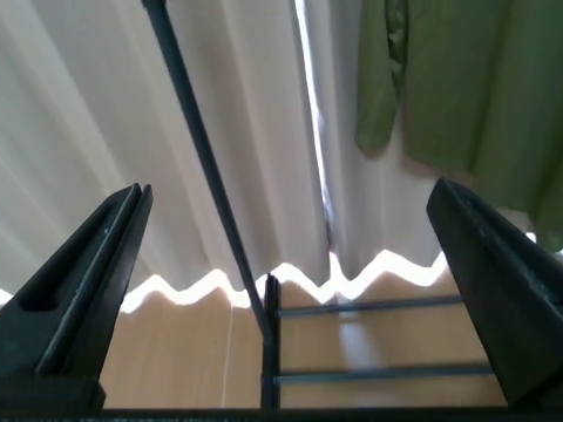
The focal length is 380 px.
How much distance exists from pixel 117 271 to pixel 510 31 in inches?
18.89

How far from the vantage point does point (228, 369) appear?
2.880ft

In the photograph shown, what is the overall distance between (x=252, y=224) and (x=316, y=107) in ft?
1.135

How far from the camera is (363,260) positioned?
961 mm

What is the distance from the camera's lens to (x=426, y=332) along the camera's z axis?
87.0 cm

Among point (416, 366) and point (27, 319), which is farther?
point (416, 366)

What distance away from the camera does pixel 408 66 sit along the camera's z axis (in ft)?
1.887

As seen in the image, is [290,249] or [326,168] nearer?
[326,168]

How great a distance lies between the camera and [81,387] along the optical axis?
0.084 meters

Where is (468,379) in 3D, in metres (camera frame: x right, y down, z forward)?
(0.373, 0.338, 0.793)

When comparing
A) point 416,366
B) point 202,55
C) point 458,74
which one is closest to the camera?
point 458,74

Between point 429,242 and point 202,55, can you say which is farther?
point 429,242

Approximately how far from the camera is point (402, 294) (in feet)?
3.079

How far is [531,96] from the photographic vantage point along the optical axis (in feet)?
1.470

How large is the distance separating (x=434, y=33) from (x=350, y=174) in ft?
1.004

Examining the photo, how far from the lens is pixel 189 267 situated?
3.243 ft

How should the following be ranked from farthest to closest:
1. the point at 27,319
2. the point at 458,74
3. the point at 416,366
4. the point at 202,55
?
the point at 416,366, the point at 202,55, the point at 458,74, the point at 27,319

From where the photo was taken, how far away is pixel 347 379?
0.820 meters

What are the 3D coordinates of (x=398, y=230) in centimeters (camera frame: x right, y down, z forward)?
(26.7, 4.4, 91.1)

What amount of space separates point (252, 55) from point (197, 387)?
0.709 meters

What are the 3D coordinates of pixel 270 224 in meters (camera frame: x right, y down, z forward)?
(-0.031, 0.032, 0.939)

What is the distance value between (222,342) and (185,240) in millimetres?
263

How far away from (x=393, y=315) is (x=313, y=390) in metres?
0.251
